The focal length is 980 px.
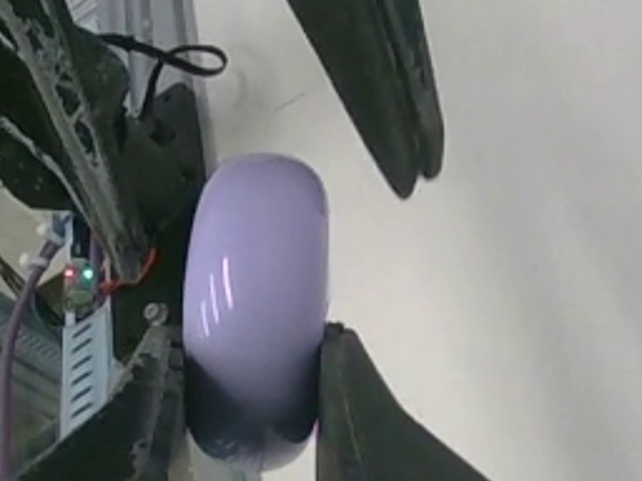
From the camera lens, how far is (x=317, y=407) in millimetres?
108

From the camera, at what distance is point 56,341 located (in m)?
0.587

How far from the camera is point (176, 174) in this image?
0.563 metres

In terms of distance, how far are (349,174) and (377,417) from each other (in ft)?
1.351

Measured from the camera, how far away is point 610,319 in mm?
389

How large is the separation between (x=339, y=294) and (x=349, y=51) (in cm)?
31.4

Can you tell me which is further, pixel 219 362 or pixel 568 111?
pixel 568 111

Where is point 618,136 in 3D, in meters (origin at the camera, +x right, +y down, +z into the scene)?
(0.129, -0.046, 0.433)

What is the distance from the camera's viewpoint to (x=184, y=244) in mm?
545

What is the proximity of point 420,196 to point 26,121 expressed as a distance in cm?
31.9

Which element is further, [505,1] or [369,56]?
[505,1]

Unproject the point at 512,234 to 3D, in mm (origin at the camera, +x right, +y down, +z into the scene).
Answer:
(84, -3, 436)

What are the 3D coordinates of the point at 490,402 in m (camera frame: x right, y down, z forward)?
(0.068, 0.065, 0.399)

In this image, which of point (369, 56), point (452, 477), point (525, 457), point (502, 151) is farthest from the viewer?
point (502, 151)

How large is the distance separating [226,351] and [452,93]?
390mm

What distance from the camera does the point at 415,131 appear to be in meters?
0.158

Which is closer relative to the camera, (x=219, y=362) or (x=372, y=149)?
(x=219, y=362)

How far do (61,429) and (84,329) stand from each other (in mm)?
62

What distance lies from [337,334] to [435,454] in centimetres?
4.4

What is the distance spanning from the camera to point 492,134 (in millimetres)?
473

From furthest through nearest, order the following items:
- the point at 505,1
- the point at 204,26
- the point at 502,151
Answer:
the point at 204,26 → the point at 505,1 → the point at 502,151

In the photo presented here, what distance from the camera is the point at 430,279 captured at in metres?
0.449

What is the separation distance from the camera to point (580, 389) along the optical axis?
1.248 feet
